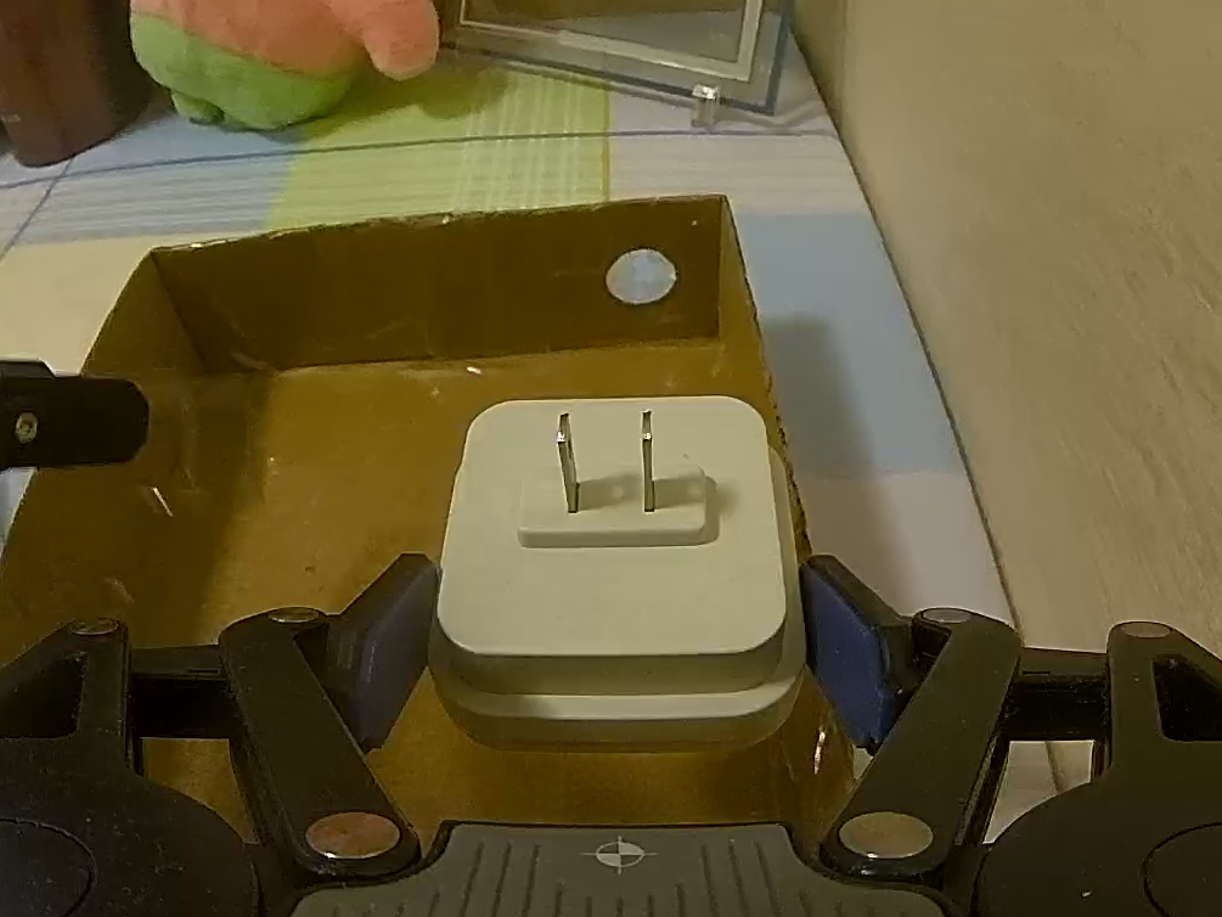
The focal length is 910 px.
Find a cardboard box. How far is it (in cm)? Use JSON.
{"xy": [313, 372], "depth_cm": 34.6}
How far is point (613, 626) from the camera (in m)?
0.119
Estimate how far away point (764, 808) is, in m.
0.209
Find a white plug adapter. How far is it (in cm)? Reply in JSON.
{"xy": [617, 597], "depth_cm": 12.3}
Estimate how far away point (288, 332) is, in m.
0.335
